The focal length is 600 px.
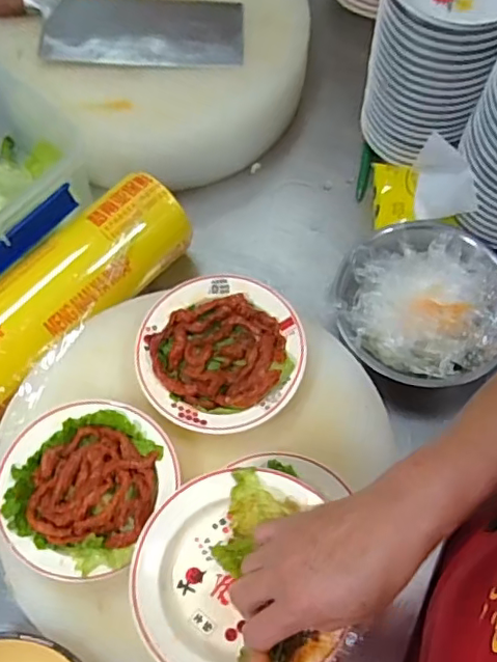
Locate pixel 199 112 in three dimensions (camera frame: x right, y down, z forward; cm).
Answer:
(-5.6, -25.1, 77.2)

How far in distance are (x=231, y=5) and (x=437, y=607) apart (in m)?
0.748

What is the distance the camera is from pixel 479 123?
24.55 inches

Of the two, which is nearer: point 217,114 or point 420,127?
point 420,127

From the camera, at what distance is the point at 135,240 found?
64.7cm

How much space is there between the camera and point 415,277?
2.113ft

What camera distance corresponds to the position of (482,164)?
2.072ft

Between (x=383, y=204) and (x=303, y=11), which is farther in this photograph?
(x=303, y=11)

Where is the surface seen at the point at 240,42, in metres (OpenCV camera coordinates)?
(-0.007, -0.335, 0.785)

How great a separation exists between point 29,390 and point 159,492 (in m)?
0.165

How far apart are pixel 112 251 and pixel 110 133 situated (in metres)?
0.172

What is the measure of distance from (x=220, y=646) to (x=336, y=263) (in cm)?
47.0

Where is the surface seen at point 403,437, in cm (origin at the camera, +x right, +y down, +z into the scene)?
(16.2, 11.3, 61.3)

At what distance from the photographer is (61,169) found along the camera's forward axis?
64.9cm

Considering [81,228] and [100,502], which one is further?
[81,228]

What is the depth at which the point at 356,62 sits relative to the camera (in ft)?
3.016

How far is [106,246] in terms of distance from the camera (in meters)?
0.638

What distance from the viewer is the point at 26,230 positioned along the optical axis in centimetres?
64.0

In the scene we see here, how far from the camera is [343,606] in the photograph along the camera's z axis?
0.332 meters

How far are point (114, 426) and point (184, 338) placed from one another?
10.3 centimetres

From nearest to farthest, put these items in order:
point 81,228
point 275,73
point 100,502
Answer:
point 100,502, point 81,228, point 275,73

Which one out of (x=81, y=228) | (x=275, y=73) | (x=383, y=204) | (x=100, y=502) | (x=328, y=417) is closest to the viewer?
(x=100, y=502)

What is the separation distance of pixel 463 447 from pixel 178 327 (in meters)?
0.311
